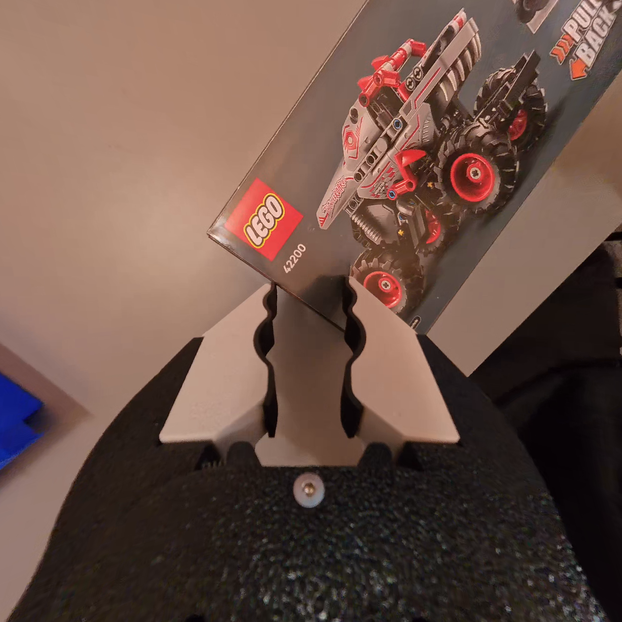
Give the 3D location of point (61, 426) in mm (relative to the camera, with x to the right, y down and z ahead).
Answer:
(-205, 95, 214)

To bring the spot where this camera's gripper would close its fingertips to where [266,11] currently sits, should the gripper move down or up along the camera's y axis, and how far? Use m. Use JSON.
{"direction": "up", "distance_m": 0.205}

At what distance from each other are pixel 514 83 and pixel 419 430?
0.196 m

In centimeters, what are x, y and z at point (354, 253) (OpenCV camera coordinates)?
(2.4, -3.2, 14.6)

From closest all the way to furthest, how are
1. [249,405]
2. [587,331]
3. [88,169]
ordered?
[249,405] < [88,169] < [587,331]

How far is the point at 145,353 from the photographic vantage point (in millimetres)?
217

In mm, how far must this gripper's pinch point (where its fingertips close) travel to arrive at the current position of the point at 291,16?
210

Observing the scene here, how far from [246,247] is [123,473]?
10.3cm

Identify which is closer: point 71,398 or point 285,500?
point 285,500

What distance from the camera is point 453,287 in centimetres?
16.2

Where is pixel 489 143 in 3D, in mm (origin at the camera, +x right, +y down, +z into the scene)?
(102, -96, 149)

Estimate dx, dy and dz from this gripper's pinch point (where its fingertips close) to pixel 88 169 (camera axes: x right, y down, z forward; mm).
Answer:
(-159, -87, 34)

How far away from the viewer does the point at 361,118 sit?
0.133 m

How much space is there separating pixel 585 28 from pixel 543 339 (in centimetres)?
30.3

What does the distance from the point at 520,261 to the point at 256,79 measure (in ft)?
0.986

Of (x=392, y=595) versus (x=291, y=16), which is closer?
(x=392, y=595)

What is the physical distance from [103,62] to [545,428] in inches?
20.89

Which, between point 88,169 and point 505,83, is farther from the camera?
point 88,169

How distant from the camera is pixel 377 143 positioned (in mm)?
137

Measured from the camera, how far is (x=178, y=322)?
21.8 cm

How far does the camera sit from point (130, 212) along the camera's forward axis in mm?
197

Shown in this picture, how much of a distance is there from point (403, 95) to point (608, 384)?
1.320ft

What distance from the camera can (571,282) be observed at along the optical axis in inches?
12.85

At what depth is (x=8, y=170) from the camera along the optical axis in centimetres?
17.8

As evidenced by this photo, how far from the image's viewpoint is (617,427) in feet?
0.891

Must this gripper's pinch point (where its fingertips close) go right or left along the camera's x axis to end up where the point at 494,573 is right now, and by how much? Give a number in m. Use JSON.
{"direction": "right", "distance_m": 0.028}

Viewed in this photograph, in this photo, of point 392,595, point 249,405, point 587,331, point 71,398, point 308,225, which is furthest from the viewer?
point 587,331
